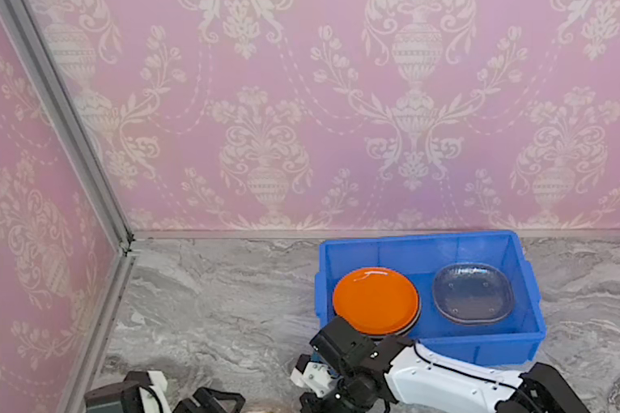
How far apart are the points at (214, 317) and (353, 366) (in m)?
0.399
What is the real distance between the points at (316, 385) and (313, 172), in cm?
41.6
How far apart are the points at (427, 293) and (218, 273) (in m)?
0.413
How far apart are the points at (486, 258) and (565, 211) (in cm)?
21.5
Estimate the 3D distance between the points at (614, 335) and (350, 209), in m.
0.562
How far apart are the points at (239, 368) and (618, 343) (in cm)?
67.0
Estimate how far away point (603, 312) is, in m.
1.119
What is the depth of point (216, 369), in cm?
103.8
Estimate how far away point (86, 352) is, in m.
1.123
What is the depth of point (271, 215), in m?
1.246
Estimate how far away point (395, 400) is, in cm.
76.6
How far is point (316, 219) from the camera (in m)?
1.256
